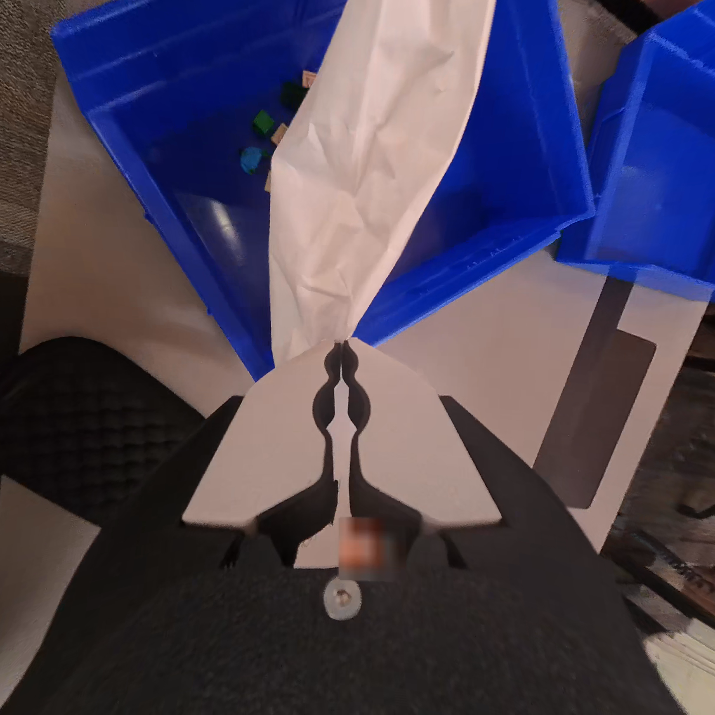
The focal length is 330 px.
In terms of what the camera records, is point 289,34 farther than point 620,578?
No

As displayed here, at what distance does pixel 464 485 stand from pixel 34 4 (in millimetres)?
1253

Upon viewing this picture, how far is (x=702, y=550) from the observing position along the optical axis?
6.591ft

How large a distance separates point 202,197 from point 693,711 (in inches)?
23.15

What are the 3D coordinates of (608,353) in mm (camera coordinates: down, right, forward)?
(-3, 328, 452)

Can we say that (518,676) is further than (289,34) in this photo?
No

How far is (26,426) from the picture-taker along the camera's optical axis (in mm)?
243

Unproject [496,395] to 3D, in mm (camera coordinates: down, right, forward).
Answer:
(47, 167, 407)

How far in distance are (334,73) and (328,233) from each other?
1.80 inches

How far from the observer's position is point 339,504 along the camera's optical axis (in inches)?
14.49

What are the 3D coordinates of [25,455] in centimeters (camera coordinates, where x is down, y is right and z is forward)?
(7.8, -26.0, 24.6)

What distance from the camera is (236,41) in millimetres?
208

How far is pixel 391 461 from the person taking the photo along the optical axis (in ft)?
0.249

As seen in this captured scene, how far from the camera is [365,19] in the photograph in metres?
0.096

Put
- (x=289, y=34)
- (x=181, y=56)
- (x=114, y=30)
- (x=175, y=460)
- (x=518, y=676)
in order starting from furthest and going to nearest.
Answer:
(x=289, y=34) > (x=181, y=56) > (x=114, y=30) > (x=175, y=460) > (x=518, y=676)

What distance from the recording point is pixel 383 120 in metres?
0.108

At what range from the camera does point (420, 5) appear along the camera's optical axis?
9.7 centimetres

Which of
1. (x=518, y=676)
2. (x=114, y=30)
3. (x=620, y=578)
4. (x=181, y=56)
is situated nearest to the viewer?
(x=518, y=676)

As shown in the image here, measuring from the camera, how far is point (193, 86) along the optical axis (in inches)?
8.74

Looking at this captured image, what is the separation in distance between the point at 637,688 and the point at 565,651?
0.011 meters

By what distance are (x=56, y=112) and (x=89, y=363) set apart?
180mm

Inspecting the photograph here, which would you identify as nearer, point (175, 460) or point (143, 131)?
point (175, 460)

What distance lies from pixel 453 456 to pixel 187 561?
5.7 cm
